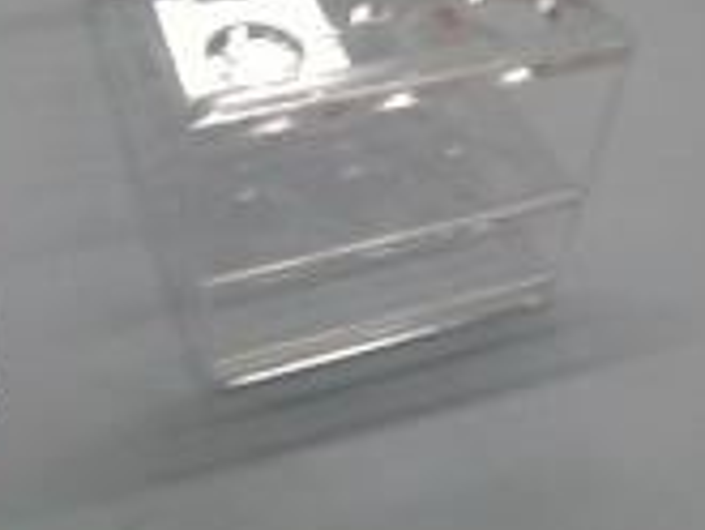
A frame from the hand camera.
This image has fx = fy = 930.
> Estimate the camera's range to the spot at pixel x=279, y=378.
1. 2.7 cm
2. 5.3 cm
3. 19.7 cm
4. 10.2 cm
3
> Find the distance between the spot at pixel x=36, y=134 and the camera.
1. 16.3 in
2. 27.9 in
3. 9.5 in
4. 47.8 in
3
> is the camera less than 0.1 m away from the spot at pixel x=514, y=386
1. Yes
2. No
2
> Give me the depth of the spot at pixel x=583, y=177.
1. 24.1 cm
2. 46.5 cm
1
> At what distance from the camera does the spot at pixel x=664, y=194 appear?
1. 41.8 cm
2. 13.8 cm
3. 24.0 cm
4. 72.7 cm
3
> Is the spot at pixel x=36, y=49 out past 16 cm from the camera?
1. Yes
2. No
1
